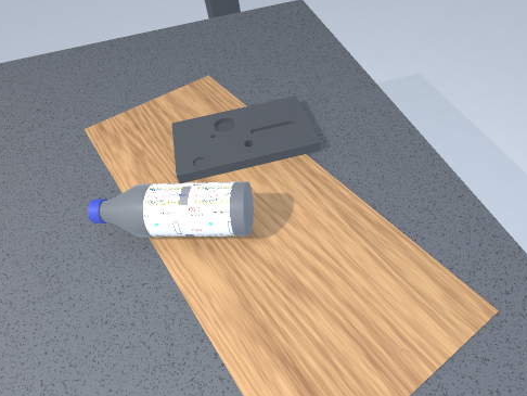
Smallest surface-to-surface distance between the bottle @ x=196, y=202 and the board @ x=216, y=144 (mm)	44
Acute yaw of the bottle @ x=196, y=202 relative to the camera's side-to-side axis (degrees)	5
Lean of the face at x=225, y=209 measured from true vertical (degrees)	49
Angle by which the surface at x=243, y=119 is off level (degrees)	0
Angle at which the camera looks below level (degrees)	48
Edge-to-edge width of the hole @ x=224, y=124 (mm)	35
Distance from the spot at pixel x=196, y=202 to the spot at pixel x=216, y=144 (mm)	157
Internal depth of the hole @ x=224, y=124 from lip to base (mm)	8
